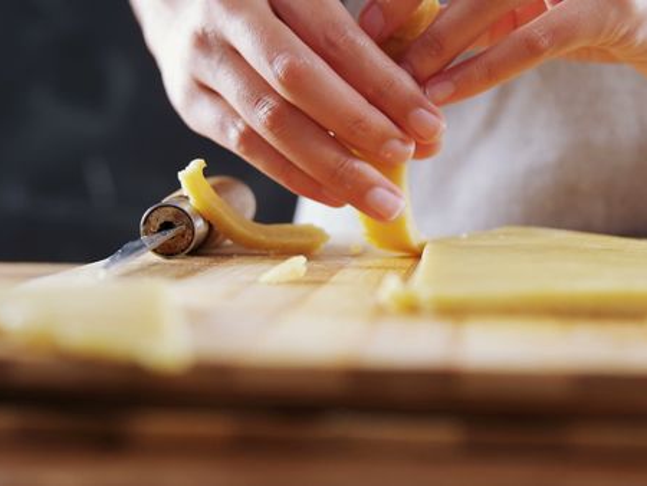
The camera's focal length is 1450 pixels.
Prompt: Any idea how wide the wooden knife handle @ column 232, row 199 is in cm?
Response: 2.1

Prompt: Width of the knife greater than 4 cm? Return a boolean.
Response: false

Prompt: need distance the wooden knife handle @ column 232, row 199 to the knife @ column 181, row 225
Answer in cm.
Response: 5.0

